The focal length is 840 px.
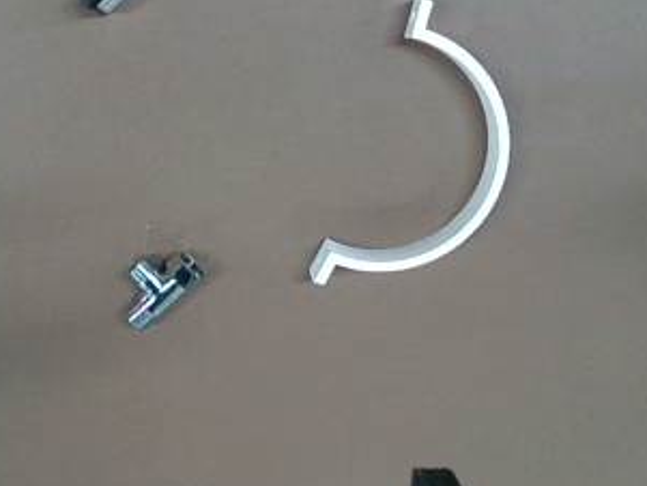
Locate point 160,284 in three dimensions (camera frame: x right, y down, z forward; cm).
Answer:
(-10.7, 2.7, 53.8)

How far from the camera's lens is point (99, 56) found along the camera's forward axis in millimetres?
514

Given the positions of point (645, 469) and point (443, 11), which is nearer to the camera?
point (443, 11)

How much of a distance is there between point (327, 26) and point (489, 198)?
15.1cm

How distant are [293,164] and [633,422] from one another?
30.1 cm

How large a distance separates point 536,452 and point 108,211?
34.2 cm

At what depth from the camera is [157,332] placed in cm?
56.4

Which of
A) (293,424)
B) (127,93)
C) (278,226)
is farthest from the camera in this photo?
(293,424)

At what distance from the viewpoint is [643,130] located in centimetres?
56.7

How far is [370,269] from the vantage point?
1.868 ft

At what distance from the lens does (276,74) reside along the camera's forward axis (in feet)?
1.738

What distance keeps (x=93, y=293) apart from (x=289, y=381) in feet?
0.482

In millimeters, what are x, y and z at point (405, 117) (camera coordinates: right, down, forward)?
(52, -82, 547)

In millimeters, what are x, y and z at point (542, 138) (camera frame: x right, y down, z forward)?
(142, -69, 561)

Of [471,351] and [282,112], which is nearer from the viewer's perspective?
[282,112]

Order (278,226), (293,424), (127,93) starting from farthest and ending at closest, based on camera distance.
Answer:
1. (293,424)
2. (278,226)
3. (127,93)

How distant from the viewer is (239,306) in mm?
566

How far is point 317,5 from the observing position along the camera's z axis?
20.55 inches

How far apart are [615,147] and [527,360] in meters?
0.155

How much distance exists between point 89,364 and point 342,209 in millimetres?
203

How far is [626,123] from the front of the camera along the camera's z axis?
565 mm

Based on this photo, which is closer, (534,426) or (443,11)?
(443,11)

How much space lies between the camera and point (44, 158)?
20.71 inches
